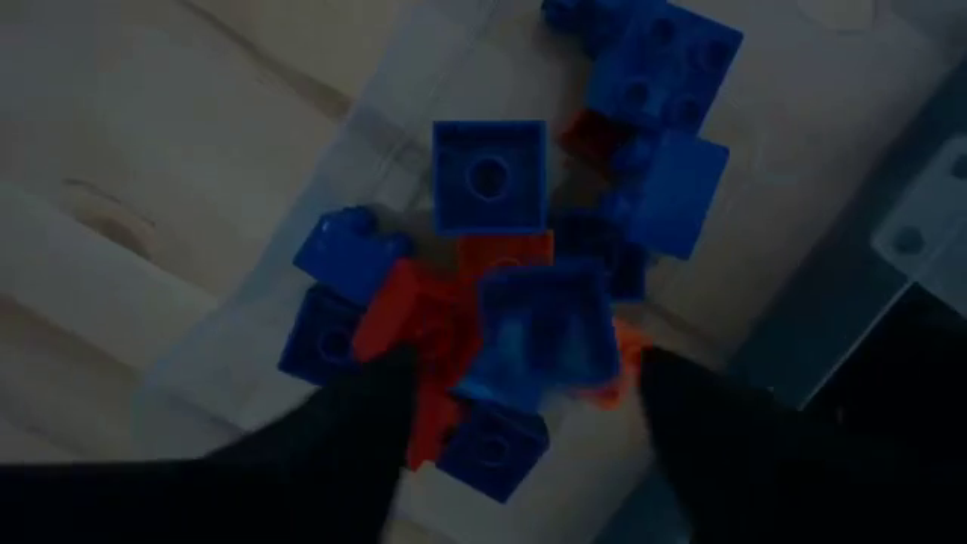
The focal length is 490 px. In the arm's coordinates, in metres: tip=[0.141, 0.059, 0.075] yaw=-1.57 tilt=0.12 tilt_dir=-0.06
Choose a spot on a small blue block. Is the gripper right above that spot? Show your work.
Small blue block: at (348, 257)
Going straight down, the gripper lands at: (530, 339)
Gap right in the picture ~ -0.054 m
Gap up in the picture ~ 0.012 m
Picture right, in the arm's axes = (cos(yaw), sin(yaw)) = (cos(-1.57), sin(-1.57)) = (0.001, -1.000)
Picture up, in the arm's axes = (-sin(yaw), cos(yaw)) = (1.000, 0.001)
Move = gap right * picture right + gap up * picture up = -0.054 * (0.001, -1.000) + 0.012 * (1.000, 0.001) = (0.012, 0.054) m
Goal = tip + move = (0.141, 0.059) + (0.012, 0.054) = (0.153, 0.113) m
Length of the move = sqrt(0.012**2 + 0.054**2) = 0.055 m
Lined up (within 0.02 m)? 0.055 >= 0.02, so no
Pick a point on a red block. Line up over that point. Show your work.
Red block: at (485, 251)
Going straight down, the gripper lands at: (530, 339)
Gap right in the picture ~ -0.010 m
Gap up in the picture ~ 0.014 m
Picture right, in the arm's axes = (cos(yaw), sin(yaw)) = (cos(-1.57), sin(-1.57)) = (0.001, -1.000)
Picture up, in the arm's axes = (-sin(yaw), cos(yaw)) = (1.000, 0.001)
Move = gap right * picture right + gap up * picture up = -0.010 * (0.001, -1.000) + 0.014 * (1.000, 0.001) = (0.014, 0.010) m
Goal = tip + move = (0.141, 0.059) + (0.014, 0.010) = (0.155, 0.069) m
Length of the move = sqrt(0.014**2 + 0.010**2) = 0.017 m
Lined up already (within 0.02 m)? 0.017 < 0.02, so yes
